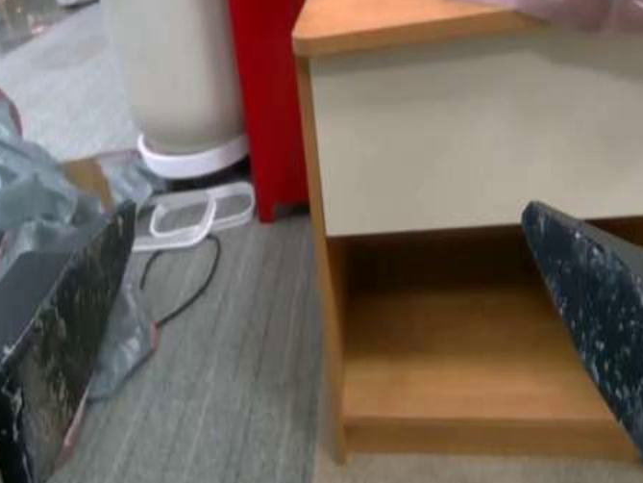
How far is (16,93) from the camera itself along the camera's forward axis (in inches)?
82.97

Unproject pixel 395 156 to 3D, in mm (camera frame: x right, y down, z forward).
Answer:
(69, -61, 448)

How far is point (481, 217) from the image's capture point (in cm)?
47.1

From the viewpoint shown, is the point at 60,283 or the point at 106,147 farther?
the point at 106,147

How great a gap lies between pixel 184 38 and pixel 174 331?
477 millimetres

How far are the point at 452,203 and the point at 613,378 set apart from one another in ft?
1.238

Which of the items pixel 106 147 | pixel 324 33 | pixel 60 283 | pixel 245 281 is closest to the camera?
pixel 60 283

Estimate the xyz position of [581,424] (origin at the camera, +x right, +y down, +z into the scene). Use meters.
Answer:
(0.299, 0.157, 0.572)

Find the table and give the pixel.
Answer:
(390,2)

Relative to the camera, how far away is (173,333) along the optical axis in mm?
849

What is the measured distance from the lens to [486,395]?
0.605m

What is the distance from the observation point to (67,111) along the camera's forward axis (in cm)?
182.0

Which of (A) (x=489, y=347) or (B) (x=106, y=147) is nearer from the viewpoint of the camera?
(A) (x=489, y=347)

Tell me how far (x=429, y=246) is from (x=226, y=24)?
1.893 ft

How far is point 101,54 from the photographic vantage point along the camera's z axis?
7.810 feet

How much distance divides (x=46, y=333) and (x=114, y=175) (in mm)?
1155

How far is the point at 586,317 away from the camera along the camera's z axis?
0.104 meters

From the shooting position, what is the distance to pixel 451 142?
437 mm
